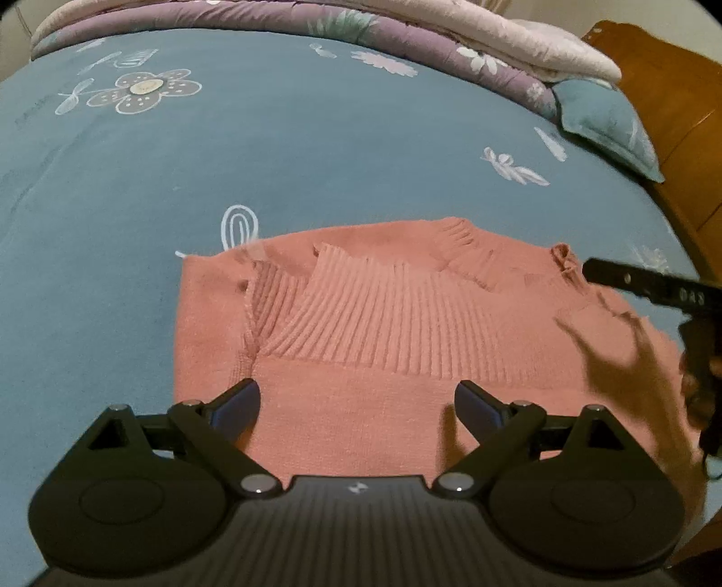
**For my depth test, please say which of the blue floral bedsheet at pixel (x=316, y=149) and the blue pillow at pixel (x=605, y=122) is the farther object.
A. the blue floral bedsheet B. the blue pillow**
B

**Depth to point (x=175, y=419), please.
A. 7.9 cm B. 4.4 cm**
A

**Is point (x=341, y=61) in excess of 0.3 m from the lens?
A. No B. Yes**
B

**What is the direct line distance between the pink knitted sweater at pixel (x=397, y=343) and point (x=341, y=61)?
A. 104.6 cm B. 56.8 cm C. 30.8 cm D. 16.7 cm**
B

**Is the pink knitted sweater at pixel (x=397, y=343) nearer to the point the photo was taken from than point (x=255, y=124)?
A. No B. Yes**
B

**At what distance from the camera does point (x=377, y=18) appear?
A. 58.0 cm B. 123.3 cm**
A

